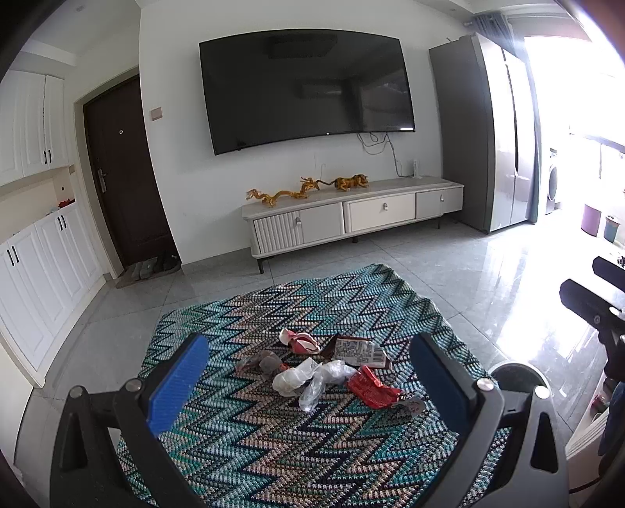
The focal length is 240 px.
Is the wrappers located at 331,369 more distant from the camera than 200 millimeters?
yes
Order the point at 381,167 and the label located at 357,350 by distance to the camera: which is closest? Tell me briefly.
Going with the label located at 357,350.
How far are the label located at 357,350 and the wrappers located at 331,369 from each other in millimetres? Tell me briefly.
About 52 millimeters.
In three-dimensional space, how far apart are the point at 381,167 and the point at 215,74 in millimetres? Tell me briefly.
Roughly 1455 millimeters in a straight line.
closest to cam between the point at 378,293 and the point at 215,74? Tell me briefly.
The point at 378,293 is closest.
